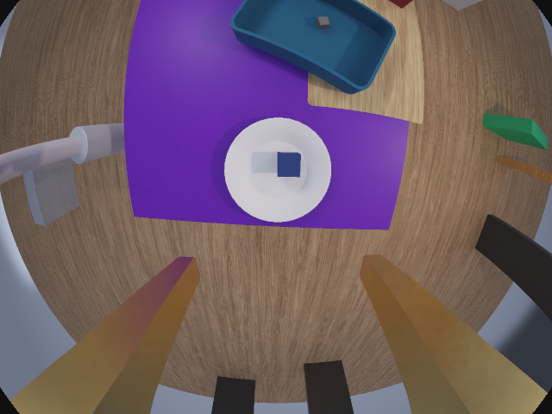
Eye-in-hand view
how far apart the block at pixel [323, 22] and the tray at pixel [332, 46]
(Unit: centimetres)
Just about 4.7 cm.

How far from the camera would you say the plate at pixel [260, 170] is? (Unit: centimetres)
It's roughly 35.4 cm from the lens.

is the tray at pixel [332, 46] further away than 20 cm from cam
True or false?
true

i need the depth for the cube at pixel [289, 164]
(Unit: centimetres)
Roughly 31.4 cm.

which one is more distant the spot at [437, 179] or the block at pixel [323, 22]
The spot at [437, 179] is further.

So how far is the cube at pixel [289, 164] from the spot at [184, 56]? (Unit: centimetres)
Straight line: 28.2 cm.

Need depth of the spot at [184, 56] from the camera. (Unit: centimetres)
27.6 cm from the camera.

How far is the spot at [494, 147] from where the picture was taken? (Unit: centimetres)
Its depth is about 97.5 cm.

